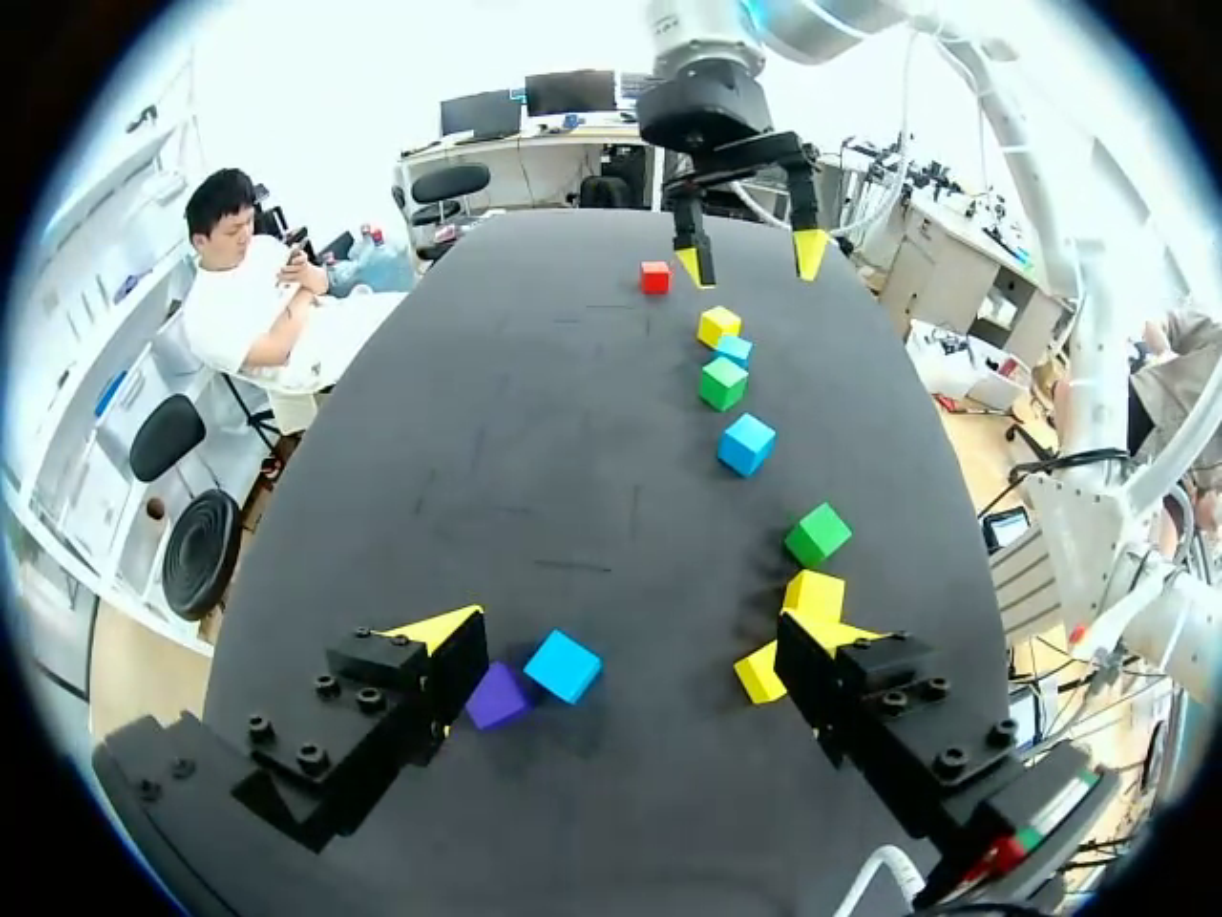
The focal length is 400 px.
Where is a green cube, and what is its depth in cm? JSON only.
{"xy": [722, 381], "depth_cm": 32.1}
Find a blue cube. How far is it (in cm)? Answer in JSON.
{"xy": [749, 440], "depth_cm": 28.5}
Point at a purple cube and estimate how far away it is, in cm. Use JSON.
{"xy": [499, 698], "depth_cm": 18.0}
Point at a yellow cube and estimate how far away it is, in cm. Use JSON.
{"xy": [718, 323], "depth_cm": 37.0}
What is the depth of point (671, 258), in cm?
51.5
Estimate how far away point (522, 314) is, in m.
0.427
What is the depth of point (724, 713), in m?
0.203
